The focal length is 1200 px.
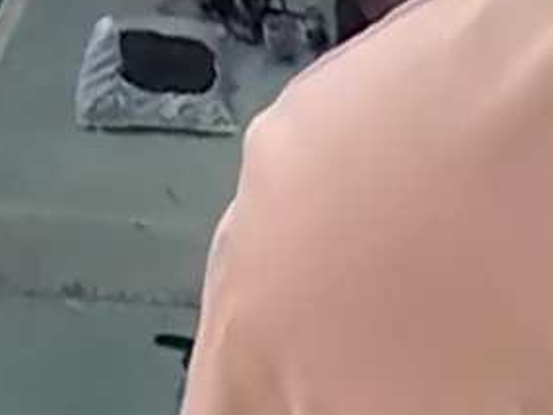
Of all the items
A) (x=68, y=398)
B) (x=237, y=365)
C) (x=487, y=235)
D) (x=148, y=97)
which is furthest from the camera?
(x=148, y=97)

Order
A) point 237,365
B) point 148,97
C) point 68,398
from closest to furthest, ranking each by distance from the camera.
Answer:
1. point 237,365
2. point 68,398
3. point 148,97

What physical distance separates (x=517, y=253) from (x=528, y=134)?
0.021 meters

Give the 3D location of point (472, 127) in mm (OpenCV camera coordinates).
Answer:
(35, -14, 216)

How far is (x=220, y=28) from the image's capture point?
1.739 meters

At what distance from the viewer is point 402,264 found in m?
0.220

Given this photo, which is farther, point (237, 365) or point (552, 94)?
point (237, 365)

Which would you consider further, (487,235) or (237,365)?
(237,365)

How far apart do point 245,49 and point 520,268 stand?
149.2cm

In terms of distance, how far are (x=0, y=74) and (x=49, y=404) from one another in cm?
54.3

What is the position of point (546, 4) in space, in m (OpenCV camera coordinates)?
(0.049, -0.037, 0.224)

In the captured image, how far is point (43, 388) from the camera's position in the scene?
3.901 ft

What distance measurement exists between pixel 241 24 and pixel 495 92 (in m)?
1.549

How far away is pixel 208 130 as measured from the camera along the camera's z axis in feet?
5.015

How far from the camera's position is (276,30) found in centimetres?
171.5

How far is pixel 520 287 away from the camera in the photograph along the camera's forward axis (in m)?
0.208

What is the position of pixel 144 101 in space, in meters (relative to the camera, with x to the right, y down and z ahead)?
(-0.172, -0.138, 1.555)

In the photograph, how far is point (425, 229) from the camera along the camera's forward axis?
21.7cm

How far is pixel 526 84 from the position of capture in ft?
0.705

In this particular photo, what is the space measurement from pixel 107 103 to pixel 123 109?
2.1cm

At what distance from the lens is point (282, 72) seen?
5.590ft

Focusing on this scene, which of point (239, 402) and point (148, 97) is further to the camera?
point (148, 97)
